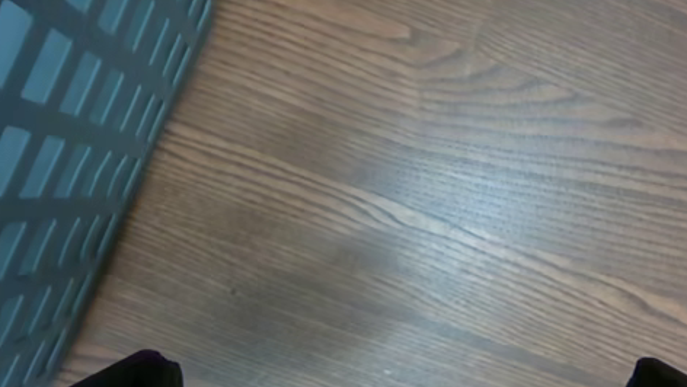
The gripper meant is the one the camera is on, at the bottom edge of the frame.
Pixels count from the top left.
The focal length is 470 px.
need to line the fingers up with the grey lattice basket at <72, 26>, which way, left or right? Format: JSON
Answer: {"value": "left"}
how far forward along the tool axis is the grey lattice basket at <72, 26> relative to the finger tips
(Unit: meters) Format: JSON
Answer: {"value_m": 0.110}
